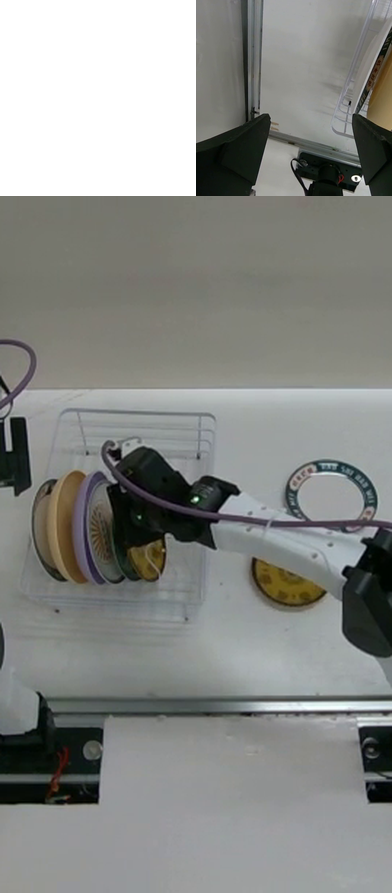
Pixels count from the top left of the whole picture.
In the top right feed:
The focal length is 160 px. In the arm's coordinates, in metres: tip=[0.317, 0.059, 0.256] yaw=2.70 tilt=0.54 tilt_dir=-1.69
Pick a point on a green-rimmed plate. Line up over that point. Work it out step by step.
Green-rimmed plate: at (374, 71)
Where the gripper would land: (333, 68)
Offset right in the picture ≈ 0.065 m
Offset up in the picture ≈ 0.029 m
Picture right, in the arm's axes = (cos(yaw), sin(yaw)) = (cos(2.70), sin(2.70)) = (-0.904, 0.427)
Picture up, in the arm's axes = (-sin(yaw), cos(yaw)) = (-0.427, -0.904)
Move = offset right × picture right + offset up × picture up = 0.065 × (-0.904, 0.427) + 0.029 × (-0.427, -0.904) = (-0.071, 0.002) m
Goal = tip + move = (0.317, 0.059) + (-0.071, 0.002) = (0.246, 0.061) m
Length of the move = √((-0.071)² + 0.002²) = 0.071 m
Lined up before the move (within 0.02 m)? 0.071 ≥ 0.02, so no
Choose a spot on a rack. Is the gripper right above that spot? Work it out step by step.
Rack: at (348, 110)
Where the gripper would land: (333, 68)
Offset right in the picture ≈ 0.039 m
Offset up in the picture ≈ -0.108 m
Picture right, in the arm's axes = (cos(yaw), sin(yaw)) = (cos(2.70), sin(2.70)) = (-0.904, 0.427)
Picture up, in the arm's axes = (-sin(yaw), cos(yaw)) = (-0.427, -0.904)
Move = offset right × picture right + offset up × picture up = 0.039 × (-0.904, 0.427) + (-0.108) × (-0.427, -0.904) = (0.011, 0.114) m
Goal = tip + move = (0.317, 0.059) + (0.011, 0.114) = (0.328, 0.173) m
Length of the move = √(0.011² + 0.114²) = 0.115 m
Lined up (within 0.02 m)? 0.115 ≥ 0.02, so no
